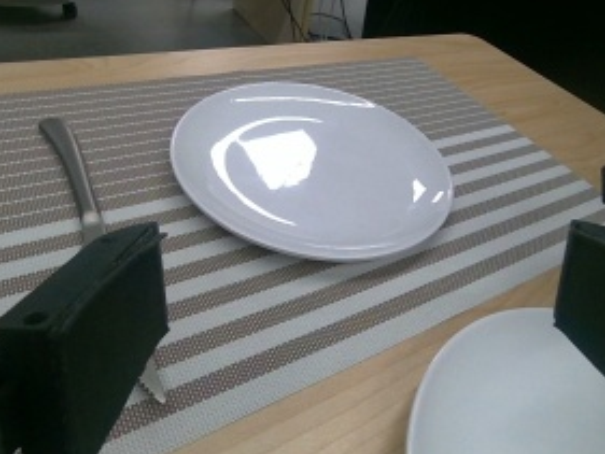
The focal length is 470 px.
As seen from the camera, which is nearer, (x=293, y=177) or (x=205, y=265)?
(x=205, y=265)

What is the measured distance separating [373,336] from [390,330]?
0.038 ft

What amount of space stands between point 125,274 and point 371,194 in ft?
0.88

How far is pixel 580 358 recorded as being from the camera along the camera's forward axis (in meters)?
0.25

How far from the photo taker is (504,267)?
0.31 metres

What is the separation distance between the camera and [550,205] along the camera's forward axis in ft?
1.21

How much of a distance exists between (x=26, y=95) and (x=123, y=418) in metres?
0.27

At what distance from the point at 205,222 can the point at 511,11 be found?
136.7 centimetres

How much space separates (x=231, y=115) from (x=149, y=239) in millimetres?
290

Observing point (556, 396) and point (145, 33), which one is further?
point (145, 33)

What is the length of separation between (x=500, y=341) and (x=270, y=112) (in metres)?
0.24

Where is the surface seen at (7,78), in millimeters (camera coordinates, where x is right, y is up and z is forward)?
(-232, 117, 366)

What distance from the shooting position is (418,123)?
1.398 feet

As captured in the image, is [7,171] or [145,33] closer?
[7,171]

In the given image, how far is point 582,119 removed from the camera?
496mm

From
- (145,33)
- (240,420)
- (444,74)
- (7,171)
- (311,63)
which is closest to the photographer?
(240,420)

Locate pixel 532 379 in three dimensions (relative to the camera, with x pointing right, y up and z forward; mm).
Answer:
(121, -80, 243)

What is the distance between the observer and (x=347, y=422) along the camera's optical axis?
0.22 m

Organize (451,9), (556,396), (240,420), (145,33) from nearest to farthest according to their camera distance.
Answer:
(240,420)
(556,396)
(451,9)
(145,33)

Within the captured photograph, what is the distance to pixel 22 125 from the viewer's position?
327 millimetres

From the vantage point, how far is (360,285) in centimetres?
27.6

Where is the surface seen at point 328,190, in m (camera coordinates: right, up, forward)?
(0.018, 0.026, 0.328)

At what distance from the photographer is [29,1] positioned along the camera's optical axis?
61.76 inches
